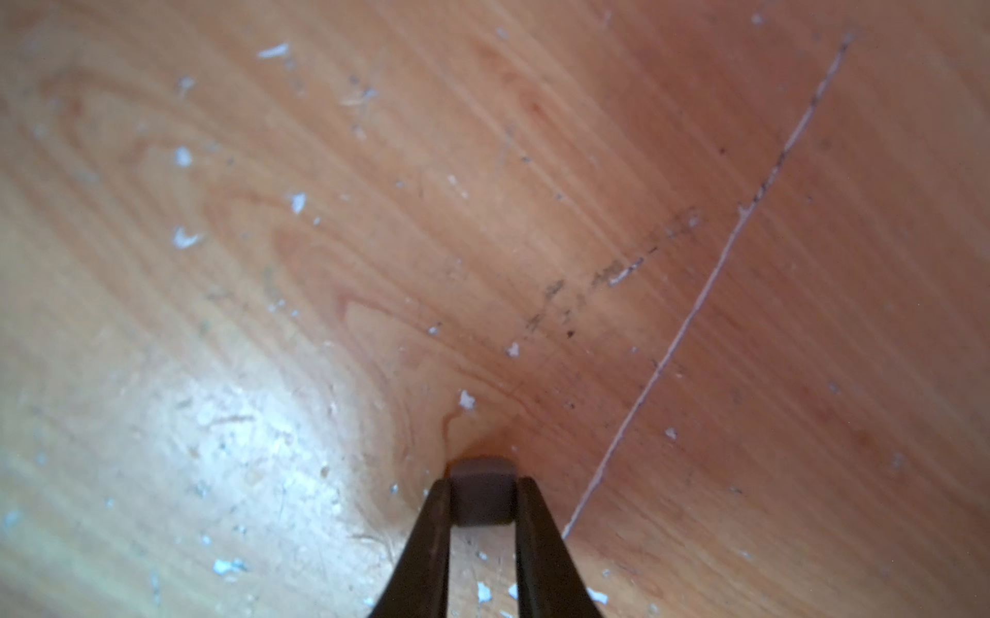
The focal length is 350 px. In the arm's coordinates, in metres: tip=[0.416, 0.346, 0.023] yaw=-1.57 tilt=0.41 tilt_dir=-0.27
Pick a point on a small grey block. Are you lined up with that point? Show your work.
Small grey block: at (482, 495)
Where the gripper would land: (487, 499)
Gap right in the picture ~ -0.002 m
Gap up in the picture ~ 0.002 m
Picture right, in the arm's axes = (cos(yaw), sin(yaw)) = (cos(-1.57), sin(-1.57)) = (0.001, -1.000)
Picture up, in the arm's axes = (-sin(yaw), cos(yaw)) = (1.000, 0.001)
Move = gap right * picture right + gap up * picture up = -0.002 * (0.001, -1.000) + 0.002 * (1.000, 0.001) = (0.002, 0.002) m
New position = tip + move = (0.416, 0.346) + (0.002, 0.002) = (0.418, 0.348) m
Length of the move = sqrt(0.002**2 + 0.002**2) = 0.003 m
Lined up (within 0.02 m)? 0.003 < 0.02, so yes
